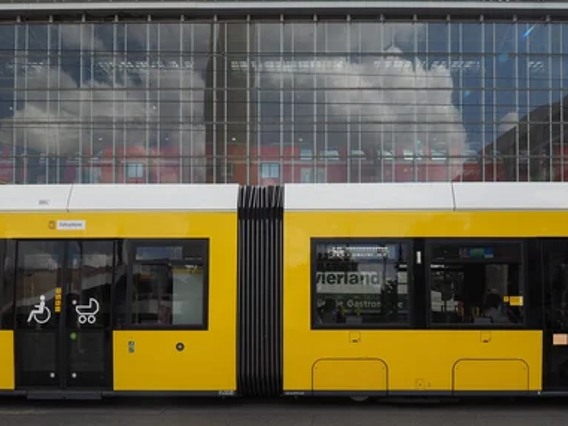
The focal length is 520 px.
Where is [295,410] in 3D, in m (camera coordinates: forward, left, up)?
(7.24, -0.17, -2.82)

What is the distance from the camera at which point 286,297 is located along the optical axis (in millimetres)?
7156

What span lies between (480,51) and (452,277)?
3593cm

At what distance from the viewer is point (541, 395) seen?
703 cm

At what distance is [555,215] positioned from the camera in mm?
7210

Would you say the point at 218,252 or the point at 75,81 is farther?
the point at 75,81

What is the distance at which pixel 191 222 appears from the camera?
7.34 m

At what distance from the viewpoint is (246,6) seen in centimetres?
3851

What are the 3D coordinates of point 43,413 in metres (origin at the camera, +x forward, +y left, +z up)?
(7.17, 3.37, -2.82)

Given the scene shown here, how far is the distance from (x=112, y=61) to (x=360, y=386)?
37.1 meters

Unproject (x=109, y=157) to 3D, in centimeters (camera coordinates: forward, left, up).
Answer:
(3803, 1270, 404)

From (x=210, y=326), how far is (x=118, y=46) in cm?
3660

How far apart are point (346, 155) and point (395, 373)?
31.6 meters

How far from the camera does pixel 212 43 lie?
3905 centimetres

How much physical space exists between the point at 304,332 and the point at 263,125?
32.0 metres

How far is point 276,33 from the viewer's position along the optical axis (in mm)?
39052

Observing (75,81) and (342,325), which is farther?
(75,81)

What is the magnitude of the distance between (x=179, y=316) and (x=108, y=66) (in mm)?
35688

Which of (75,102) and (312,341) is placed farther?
(75,102)

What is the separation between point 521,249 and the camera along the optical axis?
23.6 feet

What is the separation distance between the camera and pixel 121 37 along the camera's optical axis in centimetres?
3916
